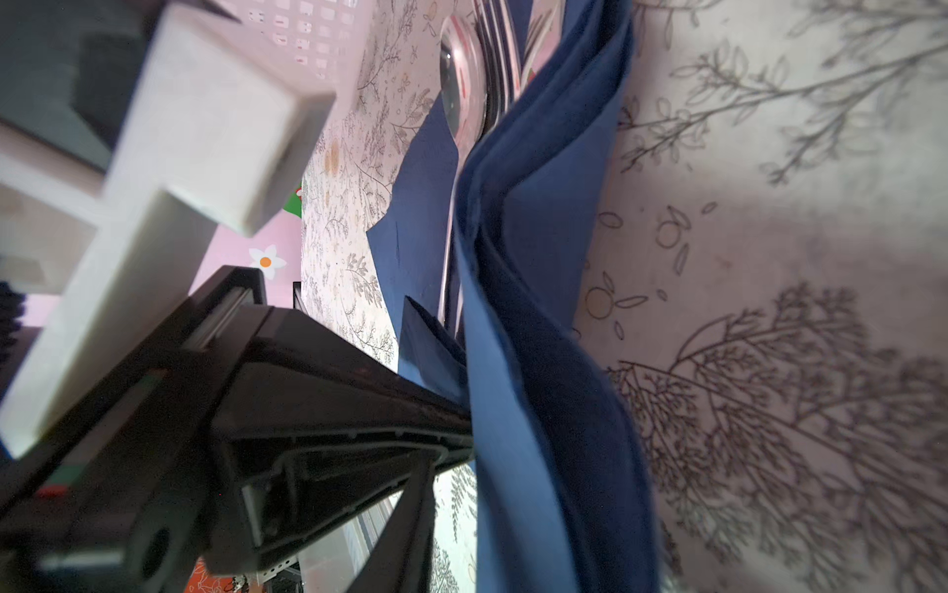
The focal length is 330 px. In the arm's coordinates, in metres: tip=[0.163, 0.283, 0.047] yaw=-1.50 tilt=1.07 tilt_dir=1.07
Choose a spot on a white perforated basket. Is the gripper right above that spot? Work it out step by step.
White perforated basket: at (321, 29)
Spot straight below the gripper: (465, 479)
Error right in the image ≈ -0.166 m
Error up in the image ≈ 0.224 m
Image right, in the arm's axes = (cos(yaw), sin(yaw)) = (cos(-1.50), sin(-1.50)) = (0.071, -0.997)
Image up, in the arm's axes = (-sin(yaw), cos(yaw)) = (0.997, 0.071)
Move = error right * image right + error up * image up = -0.166 * (0.071, -0.997) + 0.224 * (0.997, 0.071) = (0.212, 0.181) m
Goal = tip + move = (0.163, 0.283) + (0.212, 0.181) = (0.375, 0.464) m
Distance to move = sqrt(0.212^2 + 0.181^2) = 0.279 m
Lined up (within 0.02 m)? 0.279 >= 0.02, so no
